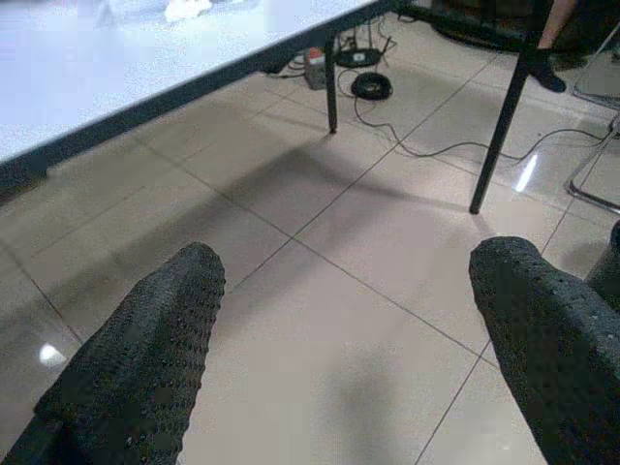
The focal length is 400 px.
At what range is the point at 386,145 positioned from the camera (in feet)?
4.242

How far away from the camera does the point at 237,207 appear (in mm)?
1146

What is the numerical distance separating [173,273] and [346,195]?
1.085m

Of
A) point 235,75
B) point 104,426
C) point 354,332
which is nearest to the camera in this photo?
point 104,426

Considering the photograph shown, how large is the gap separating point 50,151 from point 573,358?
266mm

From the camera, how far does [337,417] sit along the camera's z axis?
0.766 meters

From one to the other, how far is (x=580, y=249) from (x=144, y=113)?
42.70 inches

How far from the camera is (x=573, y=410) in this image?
6.3 cm

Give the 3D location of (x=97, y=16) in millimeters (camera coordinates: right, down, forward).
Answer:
(-194, -197, 351)

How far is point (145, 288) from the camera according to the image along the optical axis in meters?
0.076

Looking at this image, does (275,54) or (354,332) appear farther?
(354,332)

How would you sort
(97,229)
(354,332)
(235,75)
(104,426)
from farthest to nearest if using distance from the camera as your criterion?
(97,229)
(354,332)
(235,75)
(104,426)

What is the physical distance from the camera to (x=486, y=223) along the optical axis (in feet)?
3.450

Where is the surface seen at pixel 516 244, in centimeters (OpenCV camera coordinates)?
(4.6, 0.2, 8.7)

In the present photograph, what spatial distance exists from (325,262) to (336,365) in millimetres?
269

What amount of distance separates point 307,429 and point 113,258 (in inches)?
26.73

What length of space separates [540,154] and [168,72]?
4.173ft

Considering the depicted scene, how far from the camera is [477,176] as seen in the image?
1171mm

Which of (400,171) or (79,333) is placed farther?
(400,171)

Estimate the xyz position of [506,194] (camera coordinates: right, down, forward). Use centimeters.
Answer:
(56.0, -11.6, 112.3)

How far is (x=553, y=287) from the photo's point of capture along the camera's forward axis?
0.231ft

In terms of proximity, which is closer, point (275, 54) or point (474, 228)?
point (275, 54)

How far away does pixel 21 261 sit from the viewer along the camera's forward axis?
1066 mm
